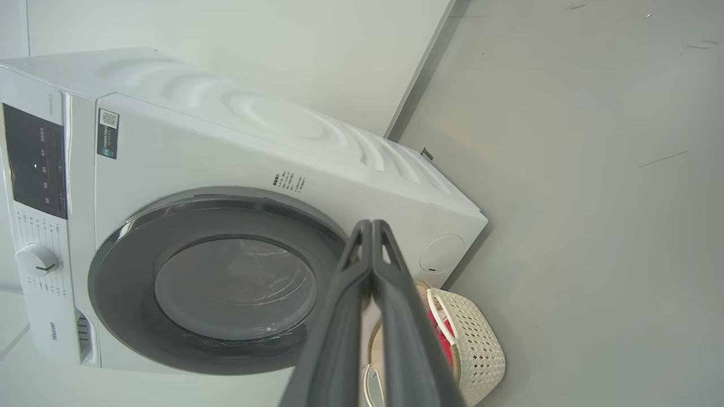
- I'd like the distance from the camera to the surface at x=420, y=23. I need it in centimetres. Tell me briefly.
- 83.0 cm from the camera.
- Verify: the surface at x=564, y=140 has smaller depth from the camera than the surface at x=65, y=163. Write 1 for yes and 0 for no.
- 0
- What's the as-the-crow-flies distance from the surface at x=183, y=123 to the surface at x=281, y=354 (centimetres)? Tell me briefly.
- My estimate is 48.3 cm.
